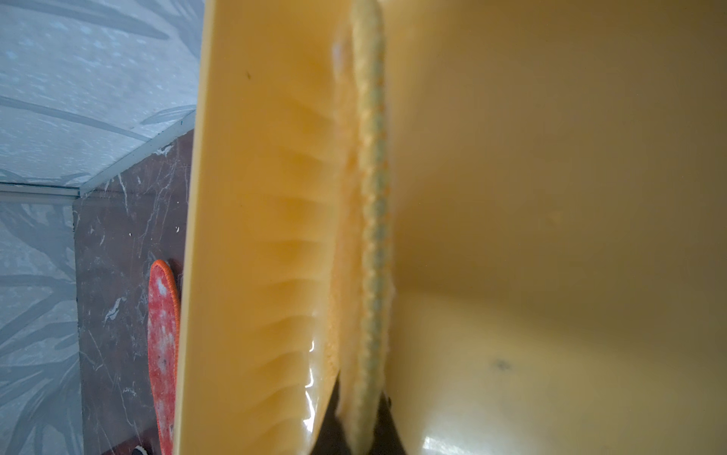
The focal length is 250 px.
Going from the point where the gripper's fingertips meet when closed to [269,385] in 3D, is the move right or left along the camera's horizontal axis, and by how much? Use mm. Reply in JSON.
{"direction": "left", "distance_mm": 50}

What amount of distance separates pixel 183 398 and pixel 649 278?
0.600 feet

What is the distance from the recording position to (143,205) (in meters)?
0.319

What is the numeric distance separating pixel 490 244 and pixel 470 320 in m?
0.031

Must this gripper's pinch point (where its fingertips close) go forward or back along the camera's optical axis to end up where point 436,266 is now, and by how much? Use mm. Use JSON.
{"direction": "forward", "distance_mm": 18}

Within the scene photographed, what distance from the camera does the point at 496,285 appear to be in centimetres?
10.3

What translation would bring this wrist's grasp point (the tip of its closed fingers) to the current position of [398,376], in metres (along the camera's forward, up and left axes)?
(0.031, -0.017, -0.021)

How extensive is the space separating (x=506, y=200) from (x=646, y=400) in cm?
7.2

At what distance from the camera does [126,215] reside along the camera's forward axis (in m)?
0.351

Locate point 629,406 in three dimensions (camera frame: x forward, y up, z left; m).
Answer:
(0.084, -0.054, -0.090)

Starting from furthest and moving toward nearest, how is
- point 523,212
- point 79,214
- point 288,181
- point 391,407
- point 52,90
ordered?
1. point 79,214
2. point 52,90
3. point 288,181
4. point 523,212
5. point 391,407

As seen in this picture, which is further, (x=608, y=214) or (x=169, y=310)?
(x=169, y=310)

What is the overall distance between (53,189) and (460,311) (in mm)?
789

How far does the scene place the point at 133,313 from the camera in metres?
0.345

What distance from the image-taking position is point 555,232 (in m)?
0.093

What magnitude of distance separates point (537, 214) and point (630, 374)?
0.055 meters

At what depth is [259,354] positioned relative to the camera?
141 millimetres

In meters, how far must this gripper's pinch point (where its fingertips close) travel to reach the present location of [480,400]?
0.056

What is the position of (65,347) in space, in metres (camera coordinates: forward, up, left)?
(0.545, -0.237, 0.619)

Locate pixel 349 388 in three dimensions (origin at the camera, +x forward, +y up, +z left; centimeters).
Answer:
(7.0, -4.1, 0.1)

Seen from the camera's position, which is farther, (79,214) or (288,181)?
(79,214)

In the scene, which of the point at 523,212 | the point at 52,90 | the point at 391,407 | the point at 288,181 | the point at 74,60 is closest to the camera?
the point at 391,407

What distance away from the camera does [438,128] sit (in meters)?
0.113

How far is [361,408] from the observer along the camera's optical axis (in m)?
0.067

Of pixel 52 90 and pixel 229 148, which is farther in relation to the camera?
pixel 52 90

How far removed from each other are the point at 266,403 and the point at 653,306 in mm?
177

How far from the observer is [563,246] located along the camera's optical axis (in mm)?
92
